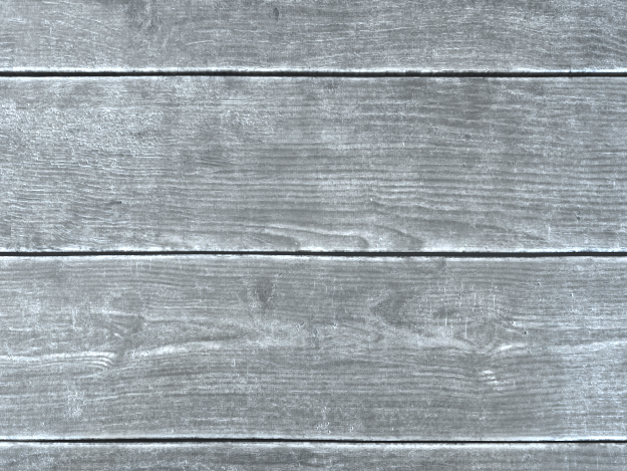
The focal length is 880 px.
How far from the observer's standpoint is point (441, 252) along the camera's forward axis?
85cm

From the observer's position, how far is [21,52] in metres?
0.85

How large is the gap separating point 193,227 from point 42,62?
0.22 meters

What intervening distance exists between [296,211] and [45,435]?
311mm

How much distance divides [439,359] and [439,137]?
0.69 ft

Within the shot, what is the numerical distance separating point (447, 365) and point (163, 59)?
0.40 metres

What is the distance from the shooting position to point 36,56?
33.5 inches

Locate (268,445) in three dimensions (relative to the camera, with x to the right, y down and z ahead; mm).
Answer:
(-42, 193, 829)

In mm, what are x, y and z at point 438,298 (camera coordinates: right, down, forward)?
(118, 59, 837)

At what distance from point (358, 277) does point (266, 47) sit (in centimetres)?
24

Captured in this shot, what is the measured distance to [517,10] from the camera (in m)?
0.85

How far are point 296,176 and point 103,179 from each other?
18cm

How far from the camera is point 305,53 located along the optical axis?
85 centimetres

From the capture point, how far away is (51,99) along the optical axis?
847mm

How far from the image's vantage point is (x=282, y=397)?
2.73 feet

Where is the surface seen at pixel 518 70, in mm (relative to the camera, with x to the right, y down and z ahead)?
(199, -160, 851)

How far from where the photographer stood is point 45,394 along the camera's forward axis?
2.73ft

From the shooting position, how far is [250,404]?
831 millimetres
